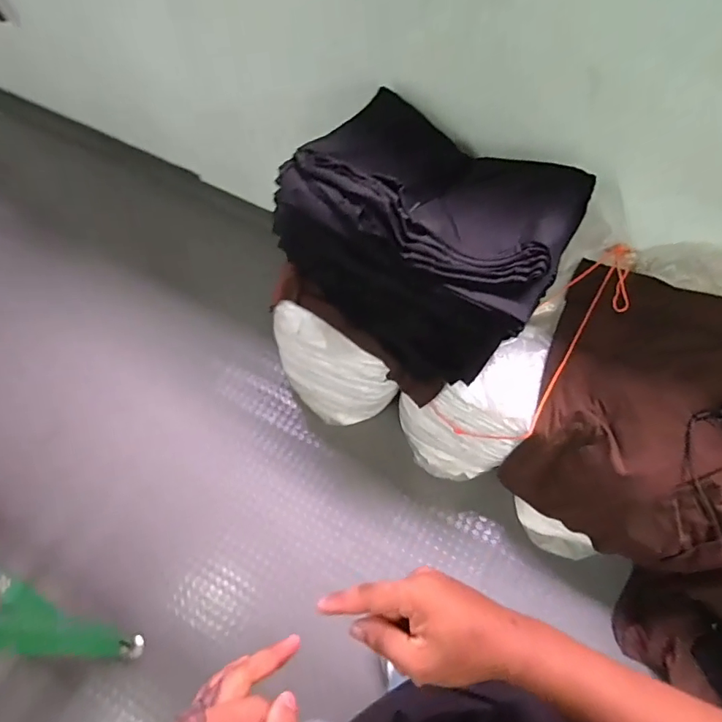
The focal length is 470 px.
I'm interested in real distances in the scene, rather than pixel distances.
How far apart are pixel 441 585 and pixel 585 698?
0.127m

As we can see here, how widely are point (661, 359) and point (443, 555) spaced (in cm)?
79.2

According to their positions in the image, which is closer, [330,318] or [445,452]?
[330,318]

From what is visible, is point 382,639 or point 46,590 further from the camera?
point 46,590

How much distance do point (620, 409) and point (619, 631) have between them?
0.678 meters

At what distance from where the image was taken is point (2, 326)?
1794 mm

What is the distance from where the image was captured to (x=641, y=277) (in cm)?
104.6

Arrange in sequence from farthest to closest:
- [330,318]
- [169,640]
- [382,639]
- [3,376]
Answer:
[3,376] → [169,640] → [330,318] → [382,639]

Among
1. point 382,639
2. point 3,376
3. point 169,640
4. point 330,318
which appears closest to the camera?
point 382,639

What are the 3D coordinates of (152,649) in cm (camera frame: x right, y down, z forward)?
(-56.9, 78.6, 129.3)

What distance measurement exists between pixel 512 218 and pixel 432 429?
671mm

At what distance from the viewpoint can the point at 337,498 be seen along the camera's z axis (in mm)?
1447

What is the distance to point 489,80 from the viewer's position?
987 mm

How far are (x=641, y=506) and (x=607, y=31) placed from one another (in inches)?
37.07

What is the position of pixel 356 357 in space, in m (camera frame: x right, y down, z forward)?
(-0.010, -0.009, 1.232)

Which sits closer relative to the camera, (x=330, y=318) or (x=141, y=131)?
(x=330, y=318)

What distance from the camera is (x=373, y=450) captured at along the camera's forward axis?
1.630 m

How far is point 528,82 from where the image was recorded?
0.975m

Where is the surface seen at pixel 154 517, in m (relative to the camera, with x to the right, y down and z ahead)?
(-0.625, 0.475, 1.435)

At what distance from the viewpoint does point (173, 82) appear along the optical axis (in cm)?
155.6

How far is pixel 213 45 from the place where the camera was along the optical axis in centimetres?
138.1

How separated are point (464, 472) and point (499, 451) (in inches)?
10.54

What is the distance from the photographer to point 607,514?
1.119 meters
